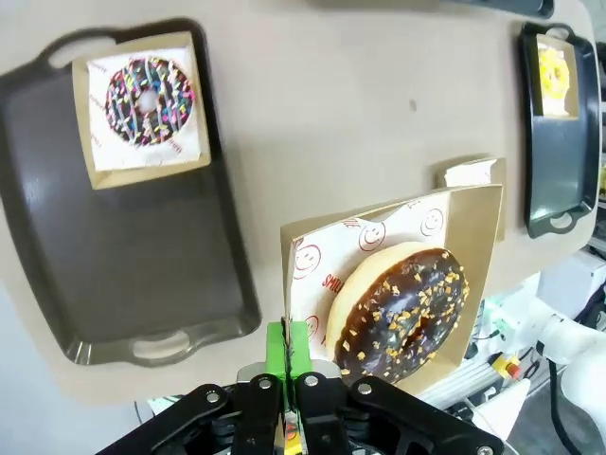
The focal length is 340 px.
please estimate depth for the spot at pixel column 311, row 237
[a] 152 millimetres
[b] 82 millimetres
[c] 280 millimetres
a

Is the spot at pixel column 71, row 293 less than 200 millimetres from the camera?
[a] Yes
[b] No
b

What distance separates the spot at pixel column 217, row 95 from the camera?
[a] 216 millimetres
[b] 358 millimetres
b

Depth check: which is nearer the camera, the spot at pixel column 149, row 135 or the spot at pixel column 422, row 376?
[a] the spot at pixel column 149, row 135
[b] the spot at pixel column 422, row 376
b

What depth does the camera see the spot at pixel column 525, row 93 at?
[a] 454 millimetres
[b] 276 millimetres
a

